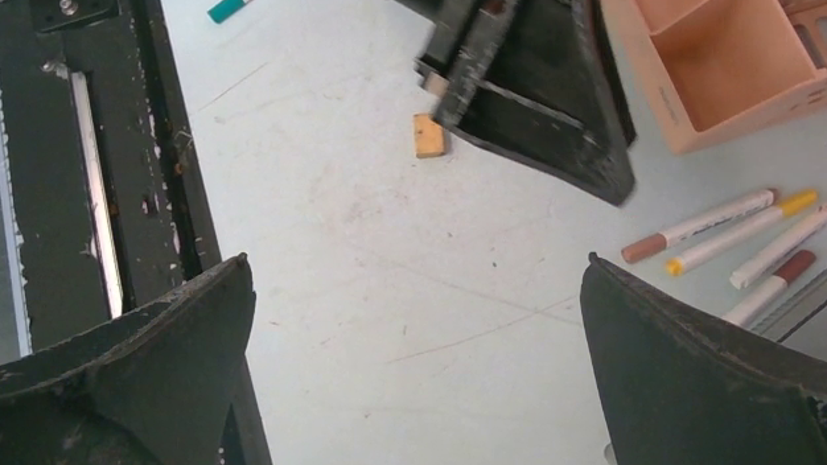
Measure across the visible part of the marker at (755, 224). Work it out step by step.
True size ~ 12.6 cm
Edge pixels: (667, 271), (817, 193)
Size in pixels = sqrt((817 - 667)**2 + (271 - 193)**2) = 169 px
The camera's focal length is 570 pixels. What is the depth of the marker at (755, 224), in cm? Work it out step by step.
Distance = focal length * true size / size in pixels = 570 * 12.6 / 169 = 42.5 cm
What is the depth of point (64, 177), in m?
0.444
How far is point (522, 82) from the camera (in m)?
0.217
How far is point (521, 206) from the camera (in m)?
0.426
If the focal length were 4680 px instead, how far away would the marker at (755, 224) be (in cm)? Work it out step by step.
Distance = focal length * true size / size in pixels = 4680 * 12.6 / 169 = 348.9 cm
